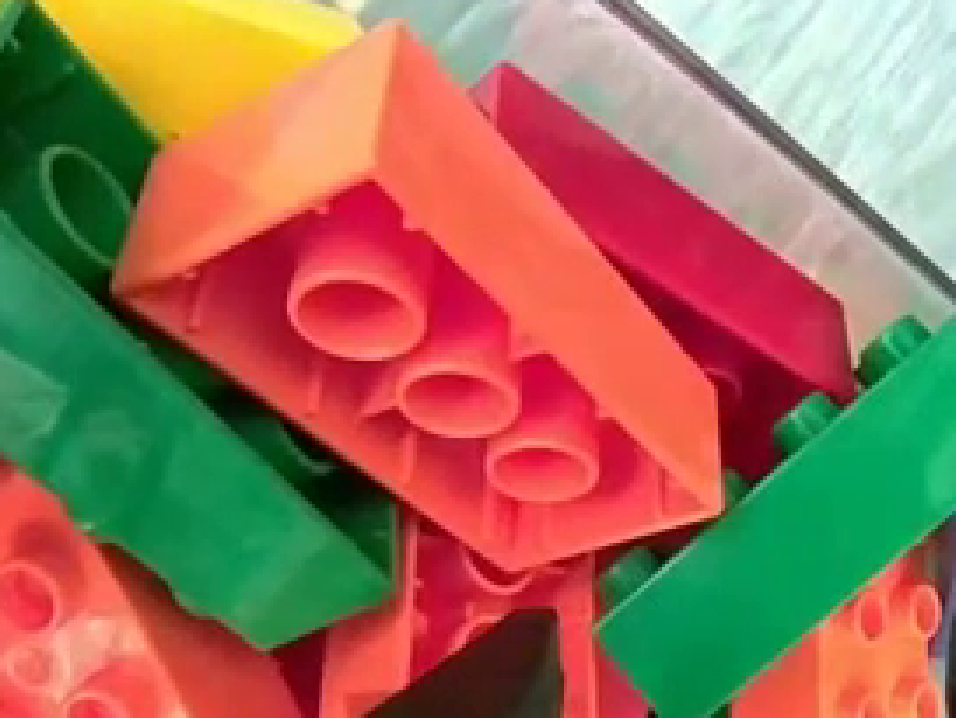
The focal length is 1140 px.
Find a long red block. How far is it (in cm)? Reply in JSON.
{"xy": [362, 257], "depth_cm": 10.4}
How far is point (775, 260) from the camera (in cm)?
16.0
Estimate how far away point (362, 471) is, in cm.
13.0
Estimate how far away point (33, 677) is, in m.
0.129
